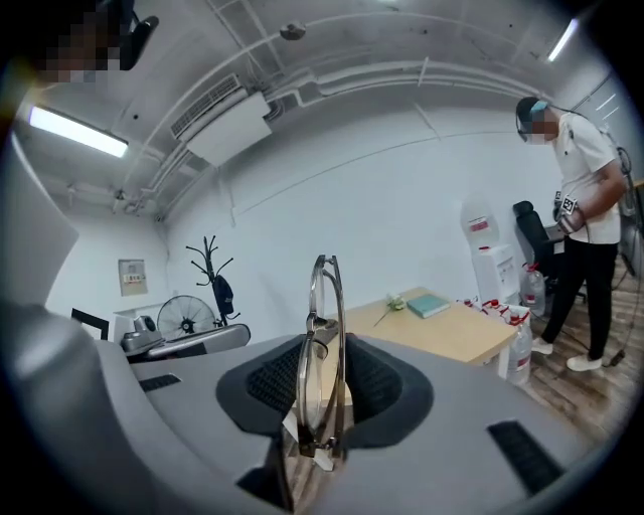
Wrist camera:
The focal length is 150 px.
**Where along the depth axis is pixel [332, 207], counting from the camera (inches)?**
62.9 inches

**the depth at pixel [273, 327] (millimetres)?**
1752 millimetres

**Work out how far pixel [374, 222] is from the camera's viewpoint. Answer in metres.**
1.487 metres

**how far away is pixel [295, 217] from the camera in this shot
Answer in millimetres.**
1700 millimetres

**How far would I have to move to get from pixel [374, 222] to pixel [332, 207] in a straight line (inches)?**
18.8 inches

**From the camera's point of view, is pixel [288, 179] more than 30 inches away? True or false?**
true

